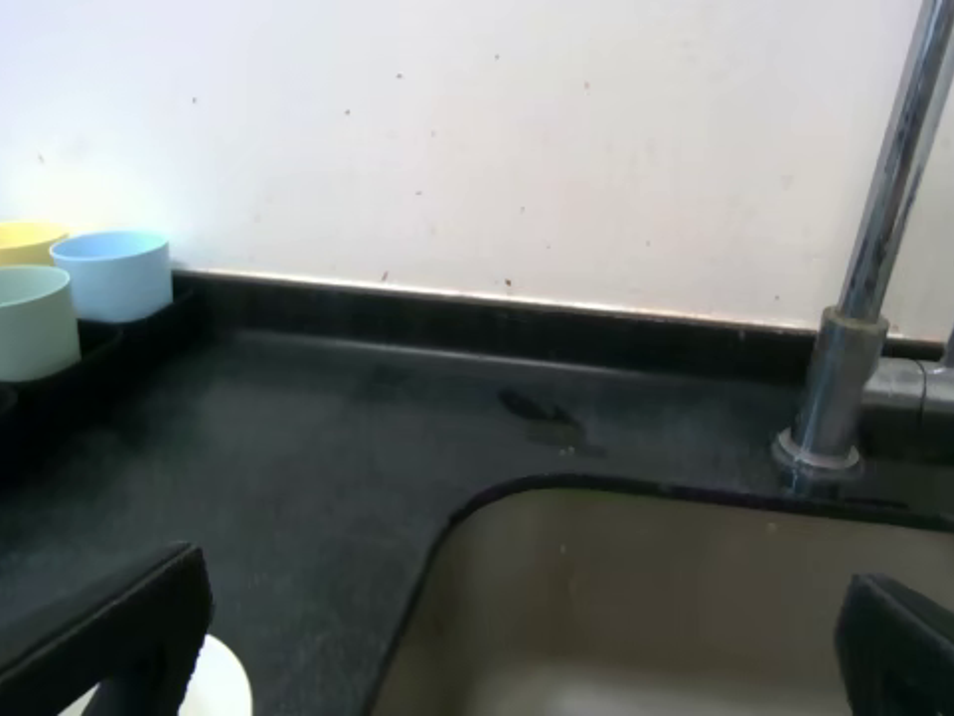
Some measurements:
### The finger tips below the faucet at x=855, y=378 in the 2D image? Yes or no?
Yes

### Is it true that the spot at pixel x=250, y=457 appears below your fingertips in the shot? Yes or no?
No

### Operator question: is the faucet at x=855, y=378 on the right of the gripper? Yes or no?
Yes

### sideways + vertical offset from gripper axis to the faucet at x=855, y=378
191 mm to the right, 113 mm down

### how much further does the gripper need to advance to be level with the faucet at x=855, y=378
Approx. 268 mm

